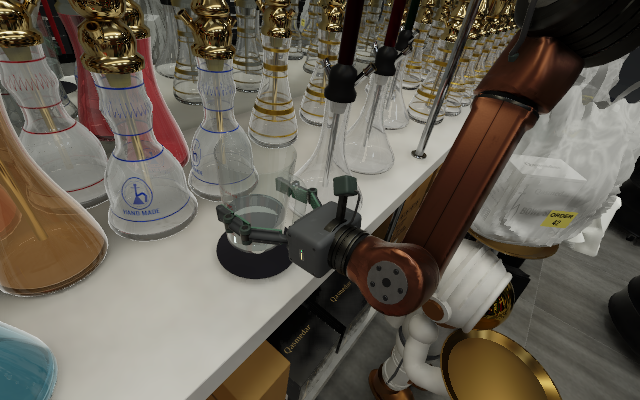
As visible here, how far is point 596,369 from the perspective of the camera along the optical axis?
1321 mm

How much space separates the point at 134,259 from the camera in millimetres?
520

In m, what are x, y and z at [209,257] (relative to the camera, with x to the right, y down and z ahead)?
(-0.199, 0.104, 0.543)

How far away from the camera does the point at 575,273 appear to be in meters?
1.78

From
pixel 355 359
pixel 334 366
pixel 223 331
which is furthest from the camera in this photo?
pixel 355 359

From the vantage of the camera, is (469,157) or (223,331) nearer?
(469,157)

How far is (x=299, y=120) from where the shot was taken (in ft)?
3.46

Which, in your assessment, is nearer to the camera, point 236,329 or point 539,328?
point 236,329

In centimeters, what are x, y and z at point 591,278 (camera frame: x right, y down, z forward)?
(158.3, 45.8, 176.0)

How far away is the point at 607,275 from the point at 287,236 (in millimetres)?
2276

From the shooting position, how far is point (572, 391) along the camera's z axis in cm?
123.3

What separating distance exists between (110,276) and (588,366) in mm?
1840

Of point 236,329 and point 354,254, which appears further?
point 236,329

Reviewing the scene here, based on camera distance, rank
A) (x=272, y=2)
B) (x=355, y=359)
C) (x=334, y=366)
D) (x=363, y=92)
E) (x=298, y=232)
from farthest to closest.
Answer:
(x=363, y=92) > (x=355, y=359) > (x=334, y=366) > (x=272, y=2) > (x=298, y=232)

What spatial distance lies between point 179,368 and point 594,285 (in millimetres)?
2207

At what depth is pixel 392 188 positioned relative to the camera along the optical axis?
0.79 metres

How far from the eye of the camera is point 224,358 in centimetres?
41.3

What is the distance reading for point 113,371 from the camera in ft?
1.26

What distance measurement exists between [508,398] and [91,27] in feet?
3.35

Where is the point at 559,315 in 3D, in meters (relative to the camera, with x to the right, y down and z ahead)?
(1.209, 0.583, 1.524)

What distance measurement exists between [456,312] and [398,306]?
0.50m

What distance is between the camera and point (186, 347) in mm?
418

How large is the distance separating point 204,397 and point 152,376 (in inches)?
2.99
